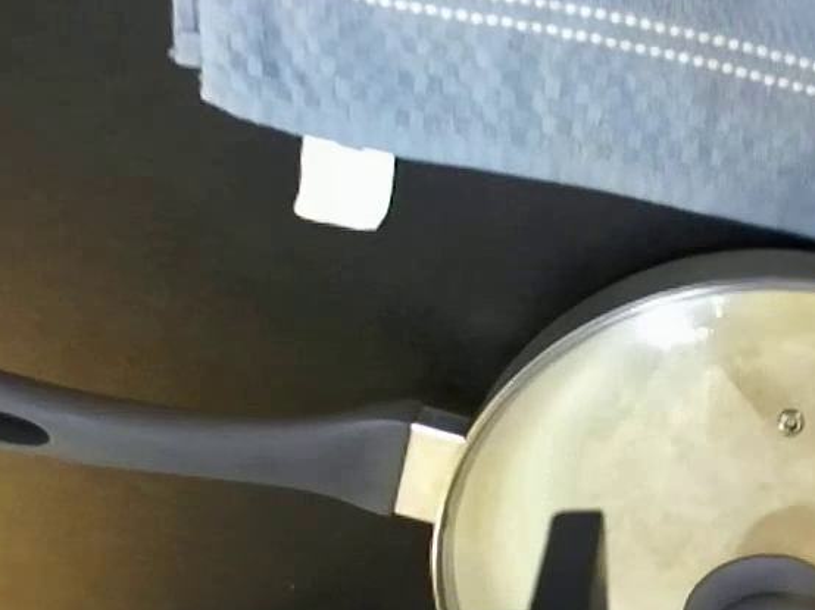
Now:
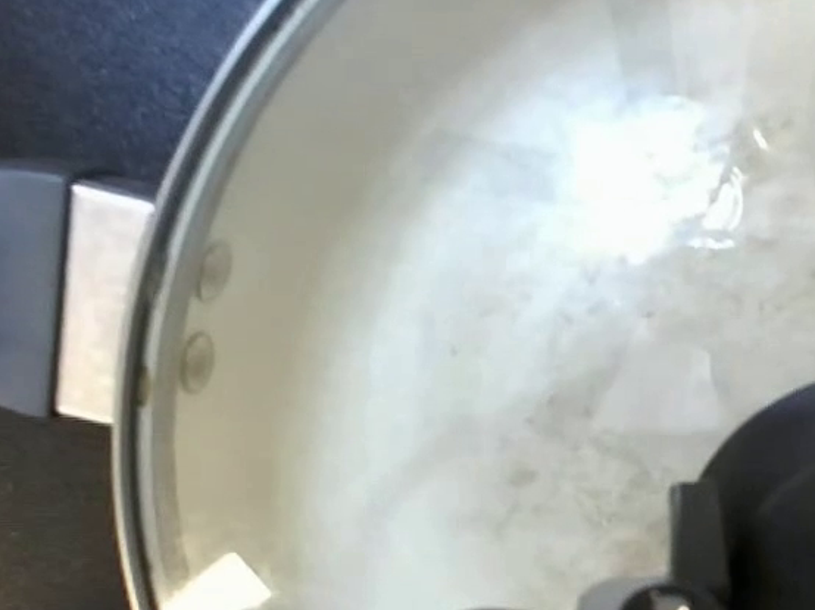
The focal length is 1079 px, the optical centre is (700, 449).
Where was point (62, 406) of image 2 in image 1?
[397, 510]
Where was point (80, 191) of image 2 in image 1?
[414, 427]
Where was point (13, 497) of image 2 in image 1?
[330, 506]
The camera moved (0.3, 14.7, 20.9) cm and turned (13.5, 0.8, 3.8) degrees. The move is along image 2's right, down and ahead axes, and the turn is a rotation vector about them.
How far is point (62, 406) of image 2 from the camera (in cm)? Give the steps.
Same point in image 1: (397, 510)
Lens distortion: small
Corrected for the turn = (397, 510) rotated by (-13.5, -0.8, -3.8) degrees = (380, 796)
Shift in y = 796 - 406 = 390 px
Pixels from centre = 796 - 449 = 347 px
Depth = (focal length * move down - pixels from centre * move ahead) / shift = (1079 * 14.7 - 347 * 20.9) / 390 = (15861.3 - 7252.3) / 390 = 8609 / 390 = 22.1 cm
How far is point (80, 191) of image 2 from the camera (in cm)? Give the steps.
Same point in image 1: (414, 427)
Lens distortion: small
Corrected for the turn = (414, 427) rotated by (-13.5, -0.8, -3.8) degrees = (398, 706)
Shift in y = 706 - 191 = 515 px
Pixels from centre = 706 - 449 = 257 px
Depth = (focal length * move down - pixels from centre * move ahead) / shift = (1079 * 14.7 - 257 * 20.9) / 515 = (15861.3 - 5371.3) / 515 = 10490 / 515 = 20.4 cm
